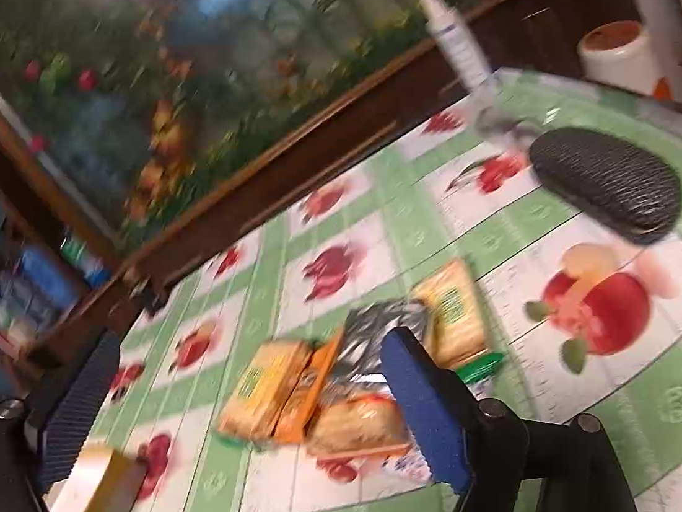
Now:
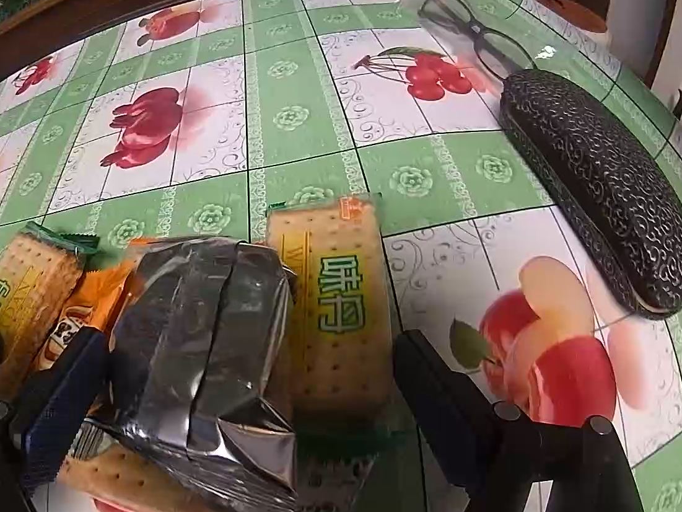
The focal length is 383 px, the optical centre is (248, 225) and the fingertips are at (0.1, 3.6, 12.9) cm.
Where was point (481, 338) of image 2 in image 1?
[543, 304]
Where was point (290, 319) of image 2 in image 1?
[428, 325]
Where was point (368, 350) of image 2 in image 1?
[470, 324]
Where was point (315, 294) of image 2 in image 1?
[439, 311]
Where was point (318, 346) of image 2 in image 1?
[444, 332]
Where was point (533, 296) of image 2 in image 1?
[573, 268]
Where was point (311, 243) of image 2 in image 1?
[434, 291]
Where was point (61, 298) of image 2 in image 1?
[300, 367]
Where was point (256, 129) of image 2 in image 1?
[398, 251]
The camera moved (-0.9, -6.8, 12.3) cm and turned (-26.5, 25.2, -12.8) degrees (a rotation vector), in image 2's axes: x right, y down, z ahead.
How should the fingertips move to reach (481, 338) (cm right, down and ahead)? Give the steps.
Match in image 1: (543, 304)
Lens distortion: too large to triangulate
Depth by eye ≈ 12.6 cm
Right of the camera ≈ 9.2 cm
Down from the camera ≈ 4.4 cm
Offset = (right, down, depth) − fingertips = (9.2, 4.4, 12.6) − (0.1, 3.6, 12.9) = (9.1, 0.8, -0.3) cm
Between the fingers? no
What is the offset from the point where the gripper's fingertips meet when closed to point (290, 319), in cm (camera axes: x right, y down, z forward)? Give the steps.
Match in image 1: (428, 325)
Lens distortion: too large to triangulate
Depth by eye ≈ 13.0 cm
Right of the camera = (x − centre x) × depth ÷ focal length = (290 − 248) × 13.0 ÷ 383 = 1.4 cm
Down from the camera = (y − centre y) × depth ÷ focal length = (319 − 225) × 13.0 ÷ 383 = 3.2 cm
Offset = (right, down, depth) − fingertips = (1.4, 3.2, 13.0) − (0.1, 3.6, 12.9) = (1.3, -0.4, 0.1) cm
Between the fingers? yes
